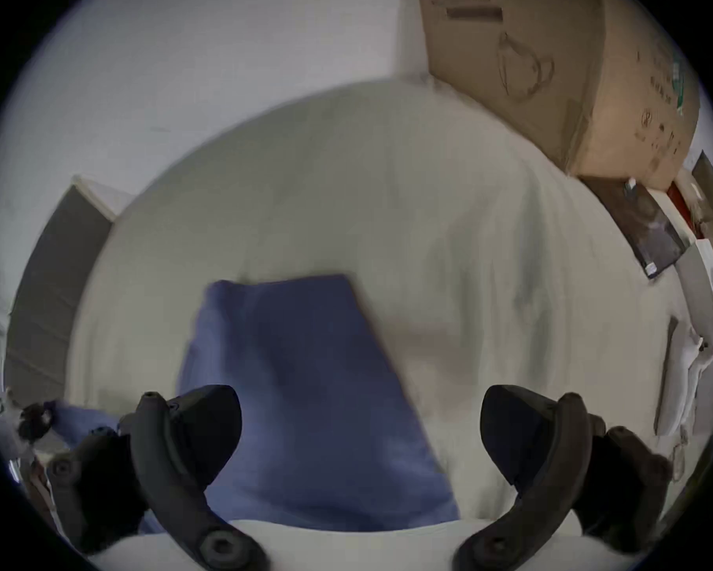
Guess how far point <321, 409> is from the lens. It's 0.116 m away.
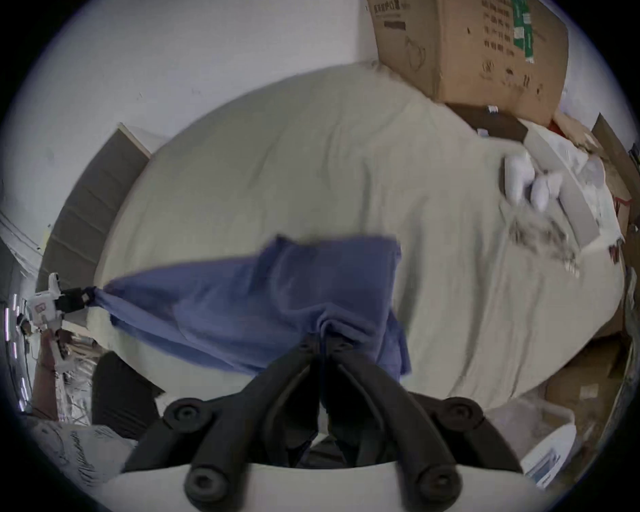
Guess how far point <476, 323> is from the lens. It's 0.155 m away.
